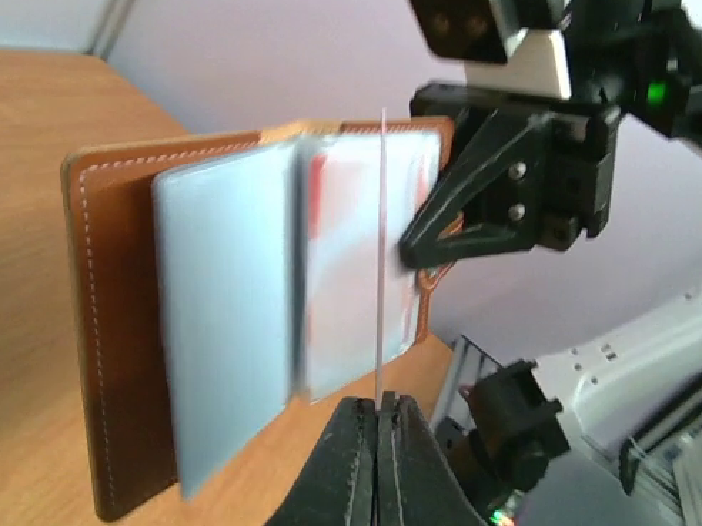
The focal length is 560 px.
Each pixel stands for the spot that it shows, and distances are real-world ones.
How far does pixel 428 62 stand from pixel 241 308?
0.644 metres

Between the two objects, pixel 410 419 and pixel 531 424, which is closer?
pixel 410 419

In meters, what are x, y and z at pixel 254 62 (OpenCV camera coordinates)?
(-0.140, -0.294, 0.804)

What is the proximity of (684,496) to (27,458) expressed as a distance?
84.8 cm

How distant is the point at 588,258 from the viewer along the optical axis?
748 mm

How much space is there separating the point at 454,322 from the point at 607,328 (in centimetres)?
21.3

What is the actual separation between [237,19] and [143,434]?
762 mm

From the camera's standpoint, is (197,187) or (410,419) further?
(197,187)

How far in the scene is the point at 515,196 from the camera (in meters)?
0.244

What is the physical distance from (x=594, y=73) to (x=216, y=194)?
234 mm

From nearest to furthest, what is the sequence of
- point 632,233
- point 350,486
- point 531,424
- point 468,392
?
point 350,486 < point 531,424 < point 468,392 < point 632,233

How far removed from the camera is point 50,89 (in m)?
0.699

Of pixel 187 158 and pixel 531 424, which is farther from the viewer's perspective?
pixel 531 424

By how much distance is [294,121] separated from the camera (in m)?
0.810

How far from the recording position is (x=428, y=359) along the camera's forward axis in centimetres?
74.1

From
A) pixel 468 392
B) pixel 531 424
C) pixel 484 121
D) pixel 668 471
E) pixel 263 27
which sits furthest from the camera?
pixel 668 471

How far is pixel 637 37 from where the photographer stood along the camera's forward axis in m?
0.281

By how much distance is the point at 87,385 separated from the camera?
0.461 ft

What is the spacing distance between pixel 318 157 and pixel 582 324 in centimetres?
69.9

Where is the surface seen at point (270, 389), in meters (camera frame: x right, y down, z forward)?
(-0.026, 0.042, 0.188)

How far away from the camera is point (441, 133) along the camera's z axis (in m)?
0.230

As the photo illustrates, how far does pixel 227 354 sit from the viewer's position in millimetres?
164

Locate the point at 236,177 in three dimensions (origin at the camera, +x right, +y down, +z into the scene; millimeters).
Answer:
(-31, -24, 153)
